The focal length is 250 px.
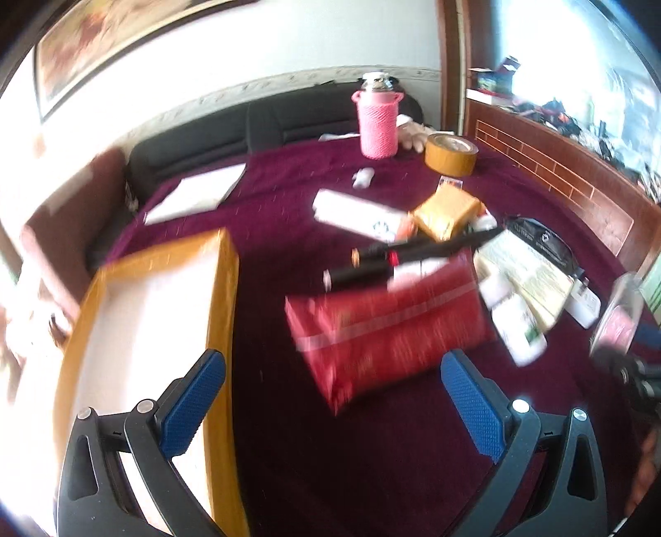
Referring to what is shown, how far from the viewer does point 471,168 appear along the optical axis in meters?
0.408

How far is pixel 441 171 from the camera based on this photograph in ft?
1.375

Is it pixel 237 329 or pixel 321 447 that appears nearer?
pixel 321 447

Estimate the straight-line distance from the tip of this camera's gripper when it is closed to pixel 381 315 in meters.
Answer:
0.047

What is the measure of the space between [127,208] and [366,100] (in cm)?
140.2

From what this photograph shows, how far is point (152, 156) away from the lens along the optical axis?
1.092m

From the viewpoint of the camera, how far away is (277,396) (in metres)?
0.175

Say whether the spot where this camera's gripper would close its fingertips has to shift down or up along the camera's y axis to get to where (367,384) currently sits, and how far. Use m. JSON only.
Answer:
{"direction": "down", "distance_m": 0.034}

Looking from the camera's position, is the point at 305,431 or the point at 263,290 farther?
the point at 263,290

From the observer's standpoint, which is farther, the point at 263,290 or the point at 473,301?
the point at 263,290

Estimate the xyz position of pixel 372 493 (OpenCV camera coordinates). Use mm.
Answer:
(27, 138, 119)

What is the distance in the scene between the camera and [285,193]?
391 millimetres

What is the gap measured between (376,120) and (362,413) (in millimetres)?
489

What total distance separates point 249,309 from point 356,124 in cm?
139.9

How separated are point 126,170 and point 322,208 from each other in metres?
1.565

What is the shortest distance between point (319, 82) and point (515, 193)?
1454mm

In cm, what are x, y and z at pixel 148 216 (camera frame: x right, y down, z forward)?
(-37.3, -12.9, 40.6)

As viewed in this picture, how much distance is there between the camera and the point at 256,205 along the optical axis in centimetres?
37.5

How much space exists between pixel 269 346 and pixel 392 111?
476 mm

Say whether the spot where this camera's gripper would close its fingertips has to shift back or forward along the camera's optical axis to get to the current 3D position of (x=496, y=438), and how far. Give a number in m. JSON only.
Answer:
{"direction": "back", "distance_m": 0.077}

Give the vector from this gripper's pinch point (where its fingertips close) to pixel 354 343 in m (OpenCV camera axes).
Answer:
(0.015, 0.006, 0.027)

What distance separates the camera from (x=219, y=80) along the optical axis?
42.66 inches

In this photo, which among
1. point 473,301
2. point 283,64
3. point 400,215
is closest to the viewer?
point 473,301

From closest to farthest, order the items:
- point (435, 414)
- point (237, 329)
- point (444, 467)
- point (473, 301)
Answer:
1. point (444, 467)
2. point (435, 414)
3. point (473, 301)
4. point (237, 329)

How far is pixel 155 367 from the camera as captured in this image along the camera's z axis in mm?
186

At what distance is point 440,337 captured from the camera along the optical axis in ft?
0.546

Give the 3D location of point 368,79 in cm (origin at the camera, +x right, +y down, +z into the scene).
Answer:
(7.1, -38.7, 37.3)
